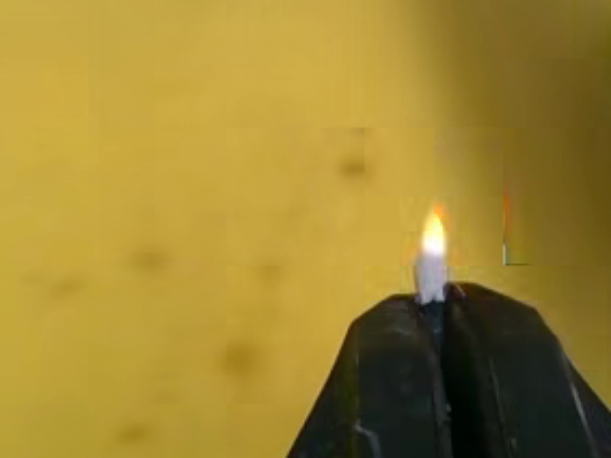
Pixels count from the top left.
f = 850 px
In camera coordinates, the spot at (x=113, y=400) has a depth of 0.122 m.
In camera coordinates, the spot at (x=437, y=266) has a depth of 0.103 m.
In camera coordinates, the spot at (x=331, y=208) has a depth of 0.145 m.
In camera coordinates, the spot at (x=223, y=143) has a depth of 0.144 m.
